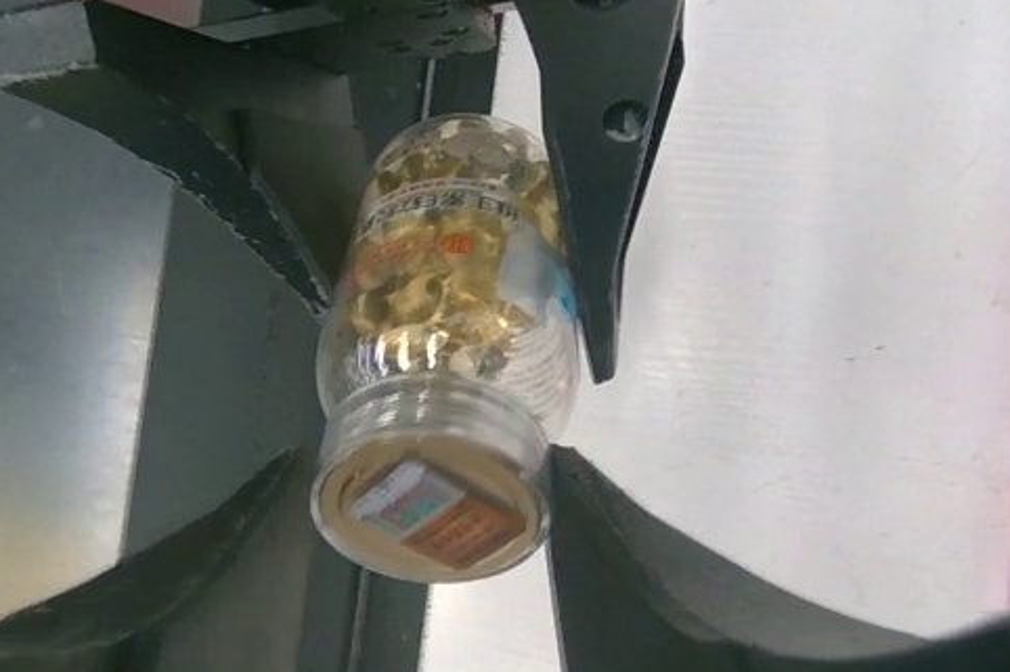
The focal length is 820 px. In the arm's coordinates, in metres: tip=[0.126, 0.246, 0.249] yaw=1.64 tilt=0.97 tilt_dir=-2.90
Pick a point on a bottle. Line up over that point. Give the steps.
Bottle: at (449, 331)
Where the gripper would land: (428, 469)
Gap right in the image ≈ 0.007 m
Gap up in the image ≈ 0.024 m
Image right, in the arm's axes = (cos(yaw), sin(yaw)) = (cos(1.64), sin(1.64)) = (-0.069, 0.998)
Image up, in the arm's axes = (-sin(yaw), cos(yaw)) = (-0.998, -0.069)
Move = gap right * image right + gap up * image up = 0.007 * (-0.069, 0.998) + 0.024 * (-0.998, -0.069) = (-0.024, 0.005) m
New position = tip + move = (0.126, 0.246) + (-0.024, 0.005) = (0.102, 0.251) m
Distance to move = sqrt((-0.024)^2 + 0.005^2) = 0.025 m
Lined up before moving (within 0.02 m)? 0.025 >= 0.02, so no
